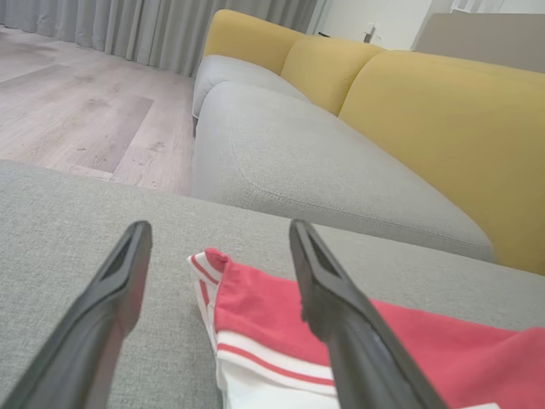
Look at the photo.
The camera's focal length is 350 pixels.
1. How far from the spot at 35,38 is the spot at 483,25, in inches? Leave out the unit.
124.4
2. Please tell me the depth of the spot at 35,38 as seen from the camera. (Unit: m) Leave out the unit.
2.665
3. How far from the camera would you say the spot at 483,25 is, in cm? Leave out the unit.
140.6
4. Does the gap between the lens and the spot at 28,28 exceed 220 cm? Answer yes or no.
Yes
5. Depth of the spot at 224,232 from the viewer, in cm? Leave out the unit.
32.4
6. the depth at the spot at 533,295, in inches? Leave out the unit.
17.7
